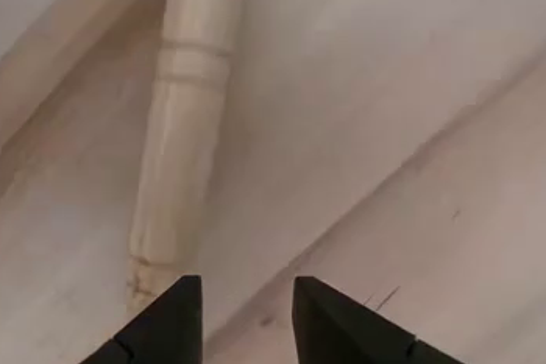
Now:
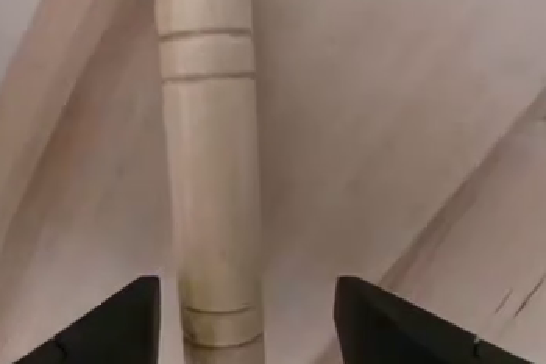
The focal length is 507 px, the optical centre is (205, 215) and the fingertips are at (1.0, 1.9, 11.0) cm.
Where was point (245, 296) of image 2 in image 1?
[183, 257]
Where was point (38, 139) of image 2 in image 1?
[32, 100]
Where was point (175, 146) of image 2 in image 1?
[155, 130]
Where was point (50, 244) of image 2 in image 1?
[19, 190]
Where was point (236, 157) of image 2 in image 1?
[200, 147]
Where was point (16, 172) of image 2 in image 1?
[5, 123]
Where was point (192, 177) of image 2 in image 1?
[164, 155]
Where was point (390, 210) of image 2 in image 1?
[298, 215]
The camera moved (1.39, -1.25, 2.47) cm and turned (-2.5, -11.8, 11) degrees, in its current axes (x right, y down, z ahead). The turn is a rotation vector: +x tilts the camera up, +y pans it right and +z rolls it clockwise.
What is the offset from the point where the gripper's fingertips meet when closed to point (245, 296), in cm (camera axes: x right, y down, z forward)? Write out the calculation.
Match in image 1: (183, 257)
Lens distortion: small
Corrected for the turn = (183, 257) rotated by (2.5, 11.8, -11) degrees = (294, 229)
Parallax in y = 229 − 296 = -67 px
Pixels from centre = 229 − 215 = 14 px
Depth = (focal length × move down − pixels from centre × move ahead) ÷ parallax = (507 × (-1.25) − 14 × 2.47) ÷ (-67) = (-633.75 − 34.58) ÷ (-67) = -668.33 ÷ (-67) = 10.0 cm
Right of the camera = (x − centre x) × depth ÷ focal length = (245 − 205) × 10.0 ÷ 507 = 0.8 cm
Down from the camera = (y − centre y) × depth ÷ focal length = (296 − 215) × 10.0 ÷ 507 = 1.6 cm
From the fingertips = (right, down, depth) − fingertips = (0.8, 1.6, 10.0) − (1.0, 1.9, 11.0) = (-0.2, -0.3, -1.0) cm
Would the fingertips close on that exact spot? yes
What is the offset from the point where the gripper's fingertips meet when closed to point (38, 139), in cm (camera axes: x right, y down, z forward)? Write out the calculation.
Match in image 1: (32, 100)
Lens distortion: small
Corrected for the turn = (32, 100) rotated by (2.5, 11.8, -11) degrees = (121, 107)
Parallax in x = 121 − 38 = 83 px
Pixels from centre = 121 − 205 = -84 px
Depth = (focal length × move right − pixels from centre × move ahead) ÷ parallax = (507 × 1.39 − (-84) × 2.47) ÷ 83 = (704.73 − (-207.48)) ÷ 83 = 912.21 ÷ 83 = 11.0 cm
Right of the camera = (x − centre x) × depth ÷ focal length = (38 − 205) × 11.0 ÷ 507 = -3.6 cm
Down from the camera = (y − centre y) × depth ÷ focal length = (139 − 215) × 11.0 ÷ 507 = -1.6 cm
From the fingertips = (right, down, depth) − fingertips = (-3.6, -1.6, 11.0) − (1.0, 1.9, 11.0) = (-4.6, -3.5, 0.0) cm
Would the fingertips close on that exact spot? no
